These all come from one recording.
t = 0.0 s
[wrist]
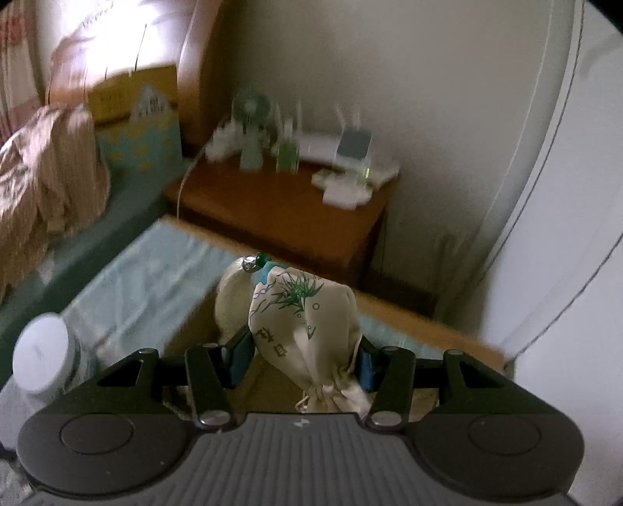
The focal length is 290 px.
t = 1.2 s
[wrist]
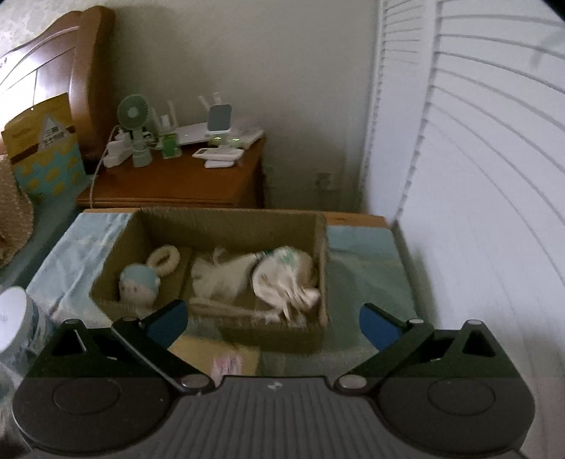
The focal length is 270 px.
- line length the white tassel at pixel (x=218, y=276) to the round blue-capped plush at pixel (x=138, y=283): 3.7 inches.
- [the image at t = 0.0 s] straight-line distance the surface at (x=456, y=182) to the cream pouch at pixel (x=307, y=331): 29.7 inches.
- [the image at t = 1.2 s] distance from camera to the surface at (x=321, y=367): 8.8 inches.
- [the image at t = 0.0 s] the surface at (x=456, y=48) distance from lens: 17.9 inches.
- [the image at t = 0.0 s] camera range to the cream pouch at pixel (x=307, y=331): 4.2 inches.
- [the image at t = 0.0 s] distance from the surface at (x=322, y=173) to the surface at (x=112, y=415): 26.1 inches.
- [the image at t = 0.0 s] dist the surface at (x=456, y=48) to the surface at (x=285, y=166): 20.6 inches.
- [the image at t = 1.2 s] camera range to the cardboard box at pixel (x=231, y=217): 11.6 inches.
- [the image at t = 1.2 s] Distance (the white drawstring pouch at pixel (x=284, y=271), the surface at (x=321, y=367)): 4.0 inches.
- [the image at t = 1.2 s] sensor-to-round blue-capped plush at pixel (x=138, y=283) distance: 9.4 inches.
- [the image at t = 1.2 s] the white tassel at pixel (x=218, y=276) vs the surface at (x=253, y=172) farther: The surface at (x=253, y=172).
